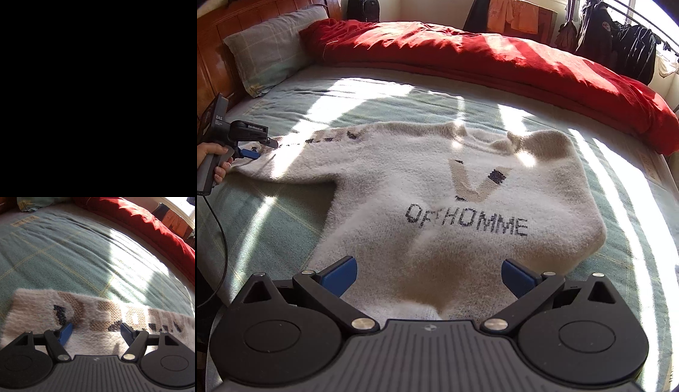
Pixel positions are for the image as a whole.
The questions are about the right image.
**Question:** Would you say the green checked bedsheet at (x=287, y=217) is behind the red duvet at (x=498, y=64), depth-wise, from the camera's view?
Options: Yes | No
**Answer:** No

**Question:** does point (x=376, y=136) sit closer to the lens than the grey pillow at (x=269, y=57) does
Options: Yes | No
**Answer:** Yes

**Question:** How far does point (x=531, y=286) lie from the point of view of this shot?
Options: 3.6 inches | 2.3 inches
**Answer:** 3.6 inches

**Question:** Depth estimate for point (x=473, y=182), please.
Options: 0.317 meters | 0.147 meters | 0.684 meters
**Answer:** 0.317 meters

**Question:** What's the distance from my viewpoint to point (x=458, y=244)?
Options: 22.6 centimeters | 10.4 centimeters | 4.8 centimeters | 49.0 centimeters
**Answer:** 22.6 centimeters

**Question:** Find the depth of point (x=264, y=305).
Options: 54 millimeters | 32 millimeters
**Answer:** 54 millimeters

